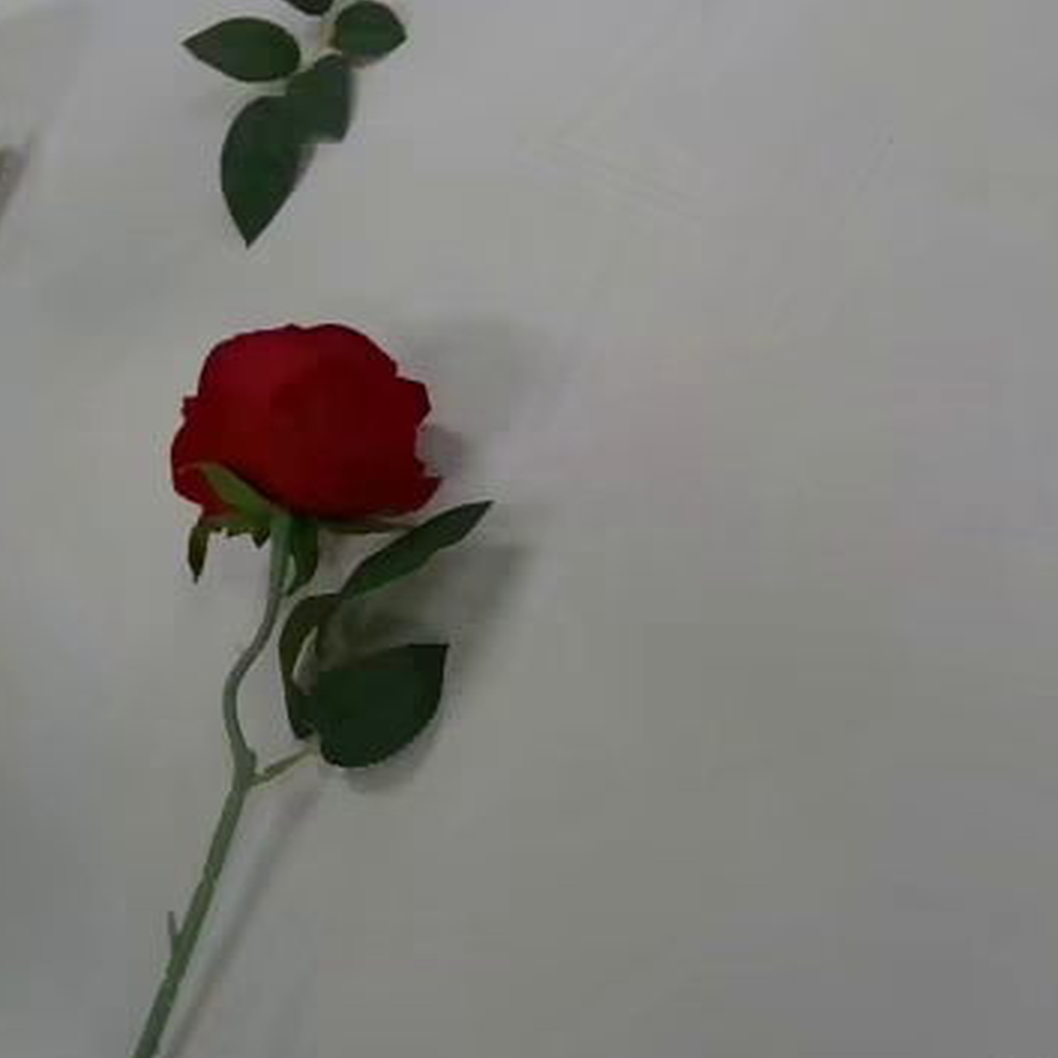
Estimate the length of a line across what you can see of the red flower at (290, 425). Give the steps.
Physical size ≈ 8.0 cm
Edges: (179, 432), (424, 417)
Apparent size = √((424 - 179)² + (432 - 417)²) = 245 px
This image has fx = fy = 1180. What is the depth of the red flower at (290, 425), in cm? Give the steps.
Depth = focal length × physical size / apparent size = 1180 × 8.0 / 245 = 38.5 cm
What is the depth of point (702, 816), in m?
0.310
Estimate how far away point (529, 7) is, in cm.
49.2
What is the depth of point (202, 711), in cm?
43.8
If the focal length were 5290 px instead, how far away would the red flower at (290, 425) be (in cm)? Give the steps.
Depth = focal length × physical size / apparent size = 5290 × 8.0 / 245 = 172.7 cm
